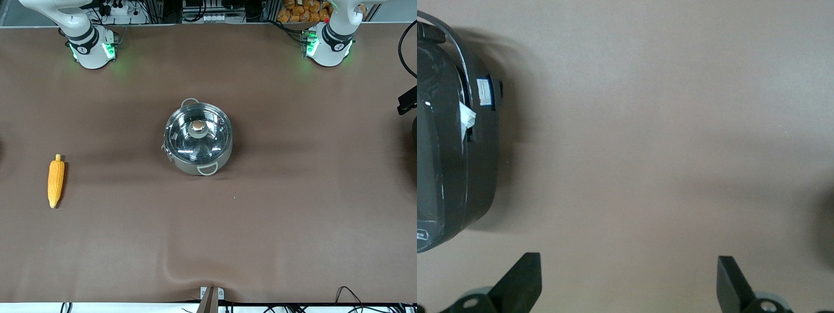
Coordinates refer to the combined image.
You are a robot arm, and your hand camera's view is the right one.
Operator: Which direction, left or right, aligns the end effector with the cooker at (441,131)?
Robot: For the cooker at (441,131), it's left.
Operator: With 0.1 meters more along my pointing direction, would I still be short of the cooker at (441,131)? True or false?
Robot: True
